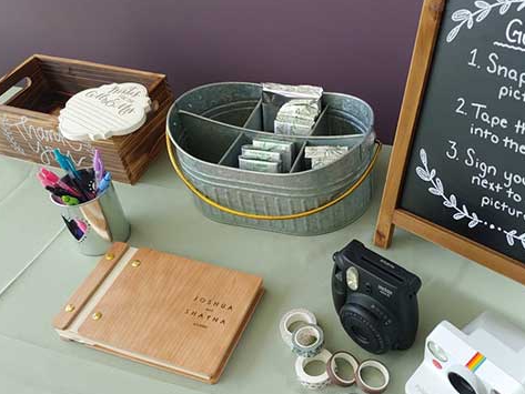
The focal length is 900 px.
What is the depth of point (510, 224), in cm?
99.6
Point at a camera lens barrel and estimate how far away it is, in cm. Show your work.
Pixel: (364, 329)
Endpoints: (343, 306), (387, 350)
Size in the image = √((387 - 343)² + (350 - 306)²) = 62 px
True size ≈ 6.7 cm
Distance from the camera = focal length · true size / size in the image = 900 · 6.7 / 62 = 97.3 cm
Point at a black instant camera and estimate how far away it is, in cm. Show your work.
Pixel: (374, 299)
Endpoints: (345, 245), (402, 349)
Size in the image = √((402 - 345)² + (349 - 245)²) = 119 px
True size ≈ 12.5 cm
Distance from the camera = focal length · true size / size in the image = 900 · 12.5 / 119 = 94.5 cm
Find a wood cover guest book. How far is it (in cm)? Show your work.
Pixel: (162, 310)
Endpoints: (67, 303), (249, 319)
Size in the image = √((249 - 67)² + (319 - 303)²) = 183 px
True size ≈ 20.8 cm
Distance from the camera = focal length · true size / size in the image = 900 · 20.8 / 183 = 102.3 cm
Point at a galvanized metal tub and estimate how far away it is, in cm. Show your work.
Pixel: (264, 193)
Endpoints: (167, 135), (371, 184)
Size in the image = √((371 - 167)² + (184 - 135)²) = 210 px
True size ≈ 26.0 cm
Distance from the camera = focal length · true size / size in the image = 900 · 26.0 / 210 = 111.4 cm
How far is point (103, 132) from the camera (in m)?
1.143
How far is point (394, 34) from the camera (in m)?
1.200
